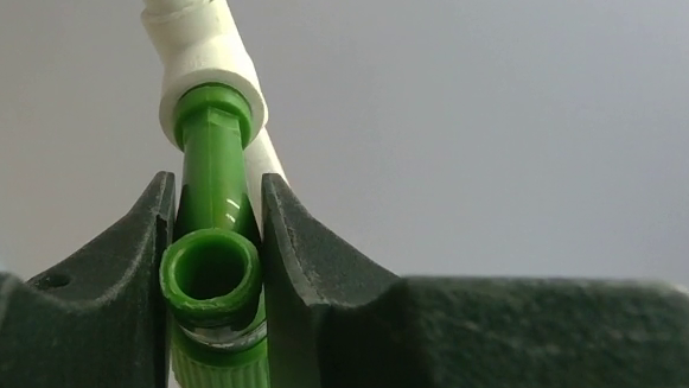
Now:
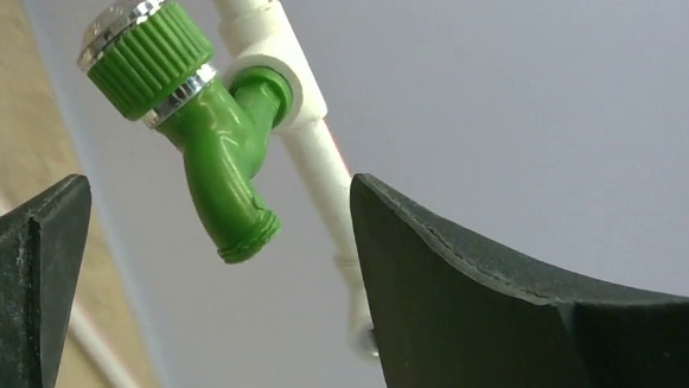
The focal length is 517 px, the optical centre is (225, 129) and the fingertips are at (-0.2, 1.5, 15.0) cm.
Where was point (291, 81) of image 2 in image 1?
[248, 96]
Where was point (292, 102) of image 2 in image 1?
[253, 120]
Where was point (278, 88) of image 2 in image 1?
[239, 114]
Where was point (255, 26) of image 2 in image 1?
[198, 23]
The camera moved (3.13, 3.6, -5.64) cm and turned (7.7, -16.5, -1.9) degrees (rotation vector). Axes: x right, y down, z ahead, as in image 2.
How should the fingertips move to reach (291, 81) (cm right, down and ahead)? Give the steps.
In image 1: (248, 96)
Lens distortion: small
Without the rotation = (248, 96) rotated by (-7.7, 16.5, 1.9) degrees = (404, 170)
Shift in x = 404 - 291 = 113 px
Pixels from centre = 404 - 225 = 179 px
Depth = (focal length · move right - pixels from centre · move ahead) / shift = (517 · 3.13 - 179 · (-5.64)) / 113 = (1618.21 - (-1009.56)) / 113 = 2627.77 / 113 = 23.3 cm
Right of the camera = (x - centre x) · depth / focal length = (291 - 225) · 23.3 / 517 = 3.0 cm
Down from the camera = (y - centre y) · depth / focal length = (81 - 129) · 23.3 / 517 = -2.2 cm
From the fingertips = (right, down, depth) - fingertips = (3.0, -2.2, 23.3) - (-0.2, 1.5, 15.0) = (3.2, -3.7, 8.3) cm
Would the fingertips close on that exact spot? no
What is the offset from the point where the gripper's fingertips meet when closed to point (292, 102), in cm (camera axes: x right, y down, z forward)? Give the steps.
In image 1: (253, 120)
Lens distortion: small
Without the rotation = (253, 120) rotated by (-7.7, 16.5, 1.9) degrees = (409, 195)
Shift in x = 409 - 292 = 117 px
Pixels from centre = 409 - 225 = 184 px
Depth = (focal length · move right - pixels from centre · move ahead) / shift = (517 · 3.13 - 184 · (-5.64)) / 117 = (1618.21 - (-1037.76)) / 117 = 2655.97 / 117 = 22.7 cm
Right of the camera = (x - centre x) · depth / focal length = (292 - 225) · 22.7 / 517 = 2.9 cm
Down from the camera = (y - centre y) · depth / focal length = (102 - 129) · 22.7 / 517 = -1.2 cm
From the fingertips = (right, down, depth) - fingertips = (2.9, -1.2, 22.7) - (-0.2, 1.5, 15.0) = (3.1, -2.7, 7.7) cm
Would the fingertips close on that exact spot? no
